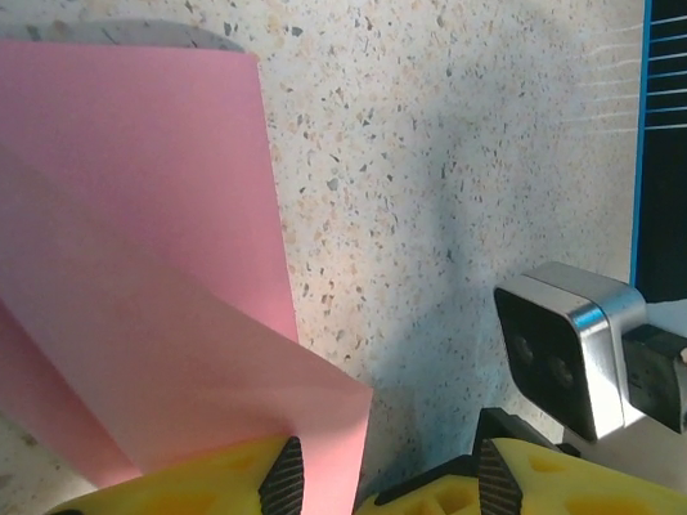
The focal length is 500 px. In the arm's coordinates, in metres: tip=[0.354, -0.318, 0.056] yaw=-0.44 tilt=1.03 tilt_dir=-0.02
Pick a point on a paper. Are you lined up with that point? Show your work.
Paper: at (137, 146)
Going straight down, the gripper lands at: (321, 438)
Offset right in the image ≈ -0.025 m
Offset up in the image ≈ 0.058 m
Image right, in the arm's axes = (cos(yaw), sin(yaw)) = (cos(-0.44), sin(-0.44)) = (0.905, -0.426)
Image up, in the arm's axes = (-sin(yaw), cos(yaw)) = (0.426, 0.905)
Move = offset right * image right + offset up * image up = -0.025 * (0.905, -0.426) + 0.058 * (0.426, 0.905) = (0.002, 0.063) m
Target = tip + move = (0.354, -0.318) + (0.002, 0.063) = (0.356, -0.255) m
Distance to move = sqrt(0.002^2 + 0.063^2) = 0.063 m
Lined up (within 0.02 m)? 0.063 >= 0.02, so no
